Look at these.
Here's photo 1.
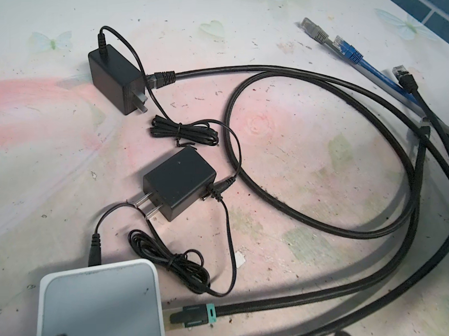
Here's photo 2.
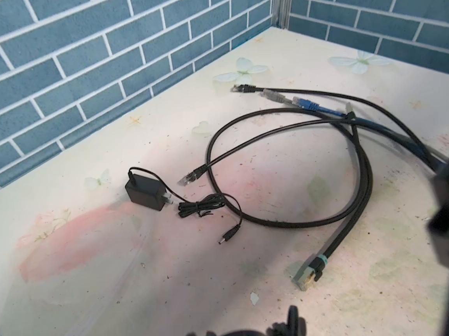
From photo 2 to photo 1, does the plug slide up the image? yes
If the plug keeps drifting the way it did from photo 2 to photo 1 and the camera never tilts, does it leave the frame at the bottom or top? top
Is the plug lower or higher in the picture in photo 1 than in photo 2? higher
